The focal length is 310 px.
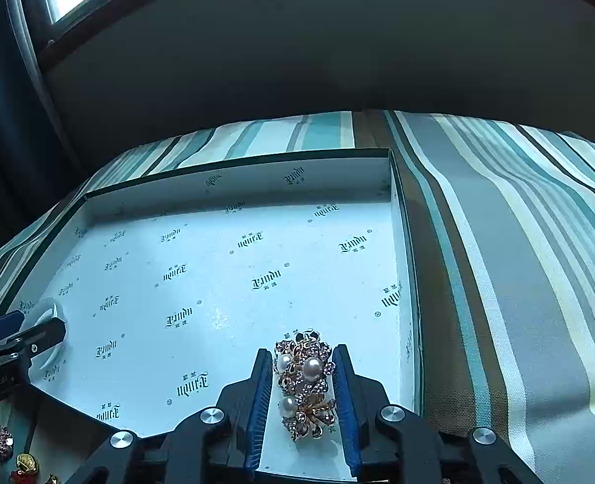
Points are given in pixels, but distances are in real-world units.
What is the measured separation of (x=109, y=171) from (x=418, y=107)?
66.0 cm

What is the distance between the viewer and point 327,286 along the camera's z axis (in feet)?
0.56

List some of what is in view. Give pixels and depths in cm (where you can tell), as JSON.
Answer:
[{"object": "pink brooch", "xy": [2, 441]}, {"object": "striped cloth", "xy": [547, 297], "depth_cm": 13.4}]

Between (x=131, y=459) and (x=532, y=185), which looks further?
(x=532, y=185)

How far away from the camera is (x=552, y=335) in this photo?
4.57 inches

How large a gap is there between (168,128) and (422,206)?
28.70 inches

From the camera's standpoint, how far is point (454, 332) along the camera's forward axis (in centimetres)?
13.4

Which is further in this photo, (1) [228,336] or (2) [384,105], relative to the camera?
(2) [384,105]

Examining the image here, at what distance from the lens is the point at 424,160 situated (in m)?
0.30

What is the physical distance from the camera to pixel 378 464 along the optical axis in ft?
0.18

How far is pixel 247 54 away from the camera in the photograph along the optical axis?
0.58 meters

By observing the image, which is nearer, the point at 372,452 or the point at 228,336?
the point at 372,452

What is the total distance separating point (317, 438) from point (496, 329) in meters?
0.11

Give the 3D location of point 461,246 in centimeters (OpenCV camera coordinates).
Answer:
(10.6, 0.0, 17.8)

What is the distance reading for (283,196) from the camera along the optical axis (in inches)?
9.72

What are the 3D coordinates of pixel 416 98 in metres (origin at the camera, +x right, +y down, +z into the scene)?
(0.265, -0.335, 0.600)

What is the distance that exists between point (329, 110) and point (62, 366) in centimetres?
67.9

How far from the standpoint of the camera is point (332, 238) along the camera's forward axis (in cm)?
19.9
